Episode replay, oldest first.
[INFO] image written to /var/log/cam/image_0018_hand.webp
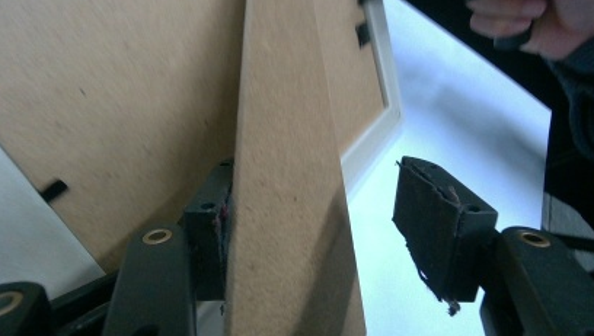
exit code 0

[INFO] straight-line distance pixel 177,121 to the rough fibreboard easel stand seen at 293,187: 69 mm
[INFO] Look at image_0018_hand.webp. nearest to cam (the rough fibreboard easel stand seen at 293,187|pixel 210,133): the rough fibreboard easel stand seen at 293,187
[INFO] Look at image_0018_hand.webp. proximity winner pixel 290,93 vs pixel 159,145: pixel 290,93
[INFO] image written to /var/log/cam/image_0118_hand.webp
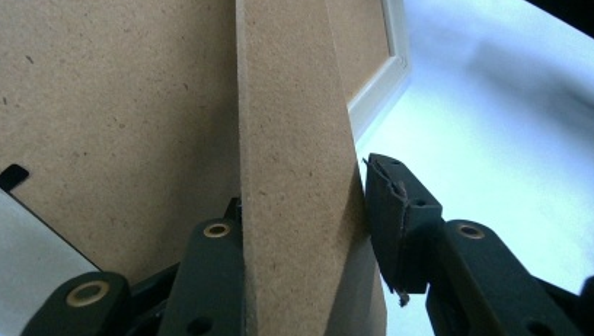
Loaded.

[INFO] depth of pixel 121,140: 118 mm
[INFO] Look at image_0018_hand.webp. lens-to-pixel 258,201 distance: 79 mm
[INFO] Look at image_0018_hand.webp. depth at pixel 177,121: 129 mm
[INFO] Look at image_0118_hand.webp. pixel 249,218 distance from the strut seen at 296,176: 18 mm
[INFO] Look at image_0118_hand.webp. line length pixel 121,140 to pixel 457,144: 215 mm
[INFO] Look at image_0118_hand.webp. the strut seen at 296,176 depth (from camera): 82 mm
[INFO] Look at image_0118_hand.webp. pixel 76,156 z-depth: 108 mm
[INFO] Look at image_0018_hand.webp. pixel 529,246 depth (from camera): 64 mm
